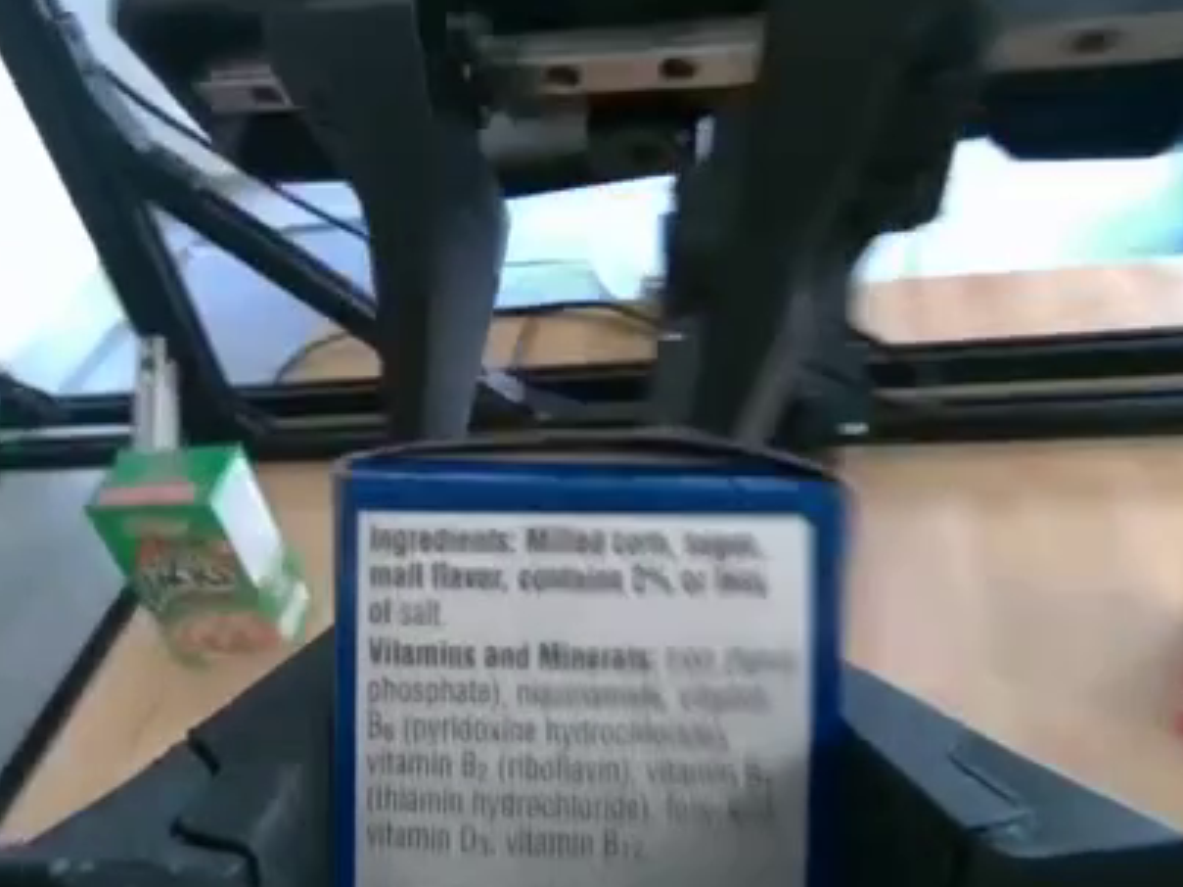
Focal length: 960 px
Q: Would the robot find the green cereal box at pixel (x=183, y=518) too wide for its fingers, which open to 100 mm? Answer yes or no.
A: no
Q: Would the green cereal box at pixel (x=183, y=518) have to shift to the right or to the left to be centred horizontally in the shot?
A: right
